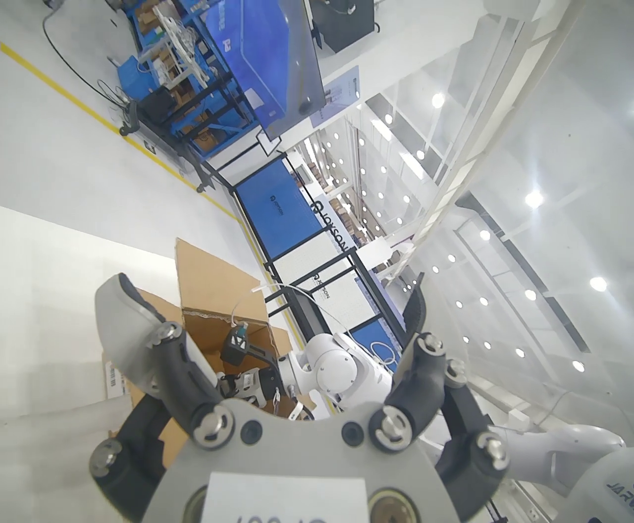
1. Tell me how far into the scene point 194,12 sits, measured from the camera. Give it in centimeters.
roughly 275.7cm
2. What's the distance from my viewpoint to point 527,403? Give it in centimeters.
roughly 482.9cm
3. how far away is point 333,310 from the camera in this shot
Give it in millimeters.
roughly 3212mm
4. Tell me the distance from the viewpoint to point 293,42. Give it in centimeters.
roughly 201.2cm
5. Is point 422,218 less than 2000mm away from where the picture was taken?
no
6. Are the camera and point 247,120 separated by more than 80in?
yes
